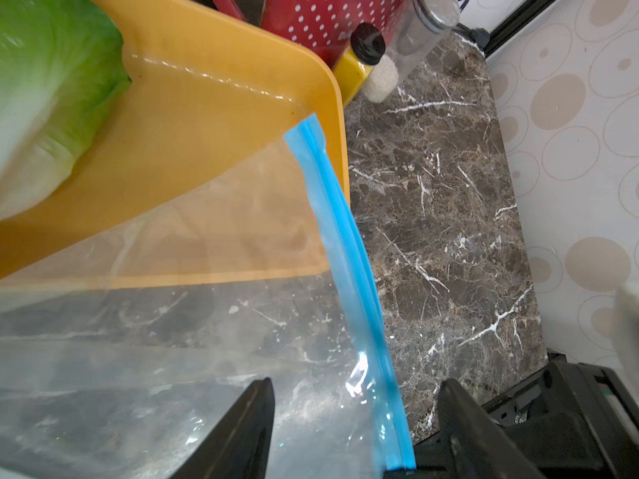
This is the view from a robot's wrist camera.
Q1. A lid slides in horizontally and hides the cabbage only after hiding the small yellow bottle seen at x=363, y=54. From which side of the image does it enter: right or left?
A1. right

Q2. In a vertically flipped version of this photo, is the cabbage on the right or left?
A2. left

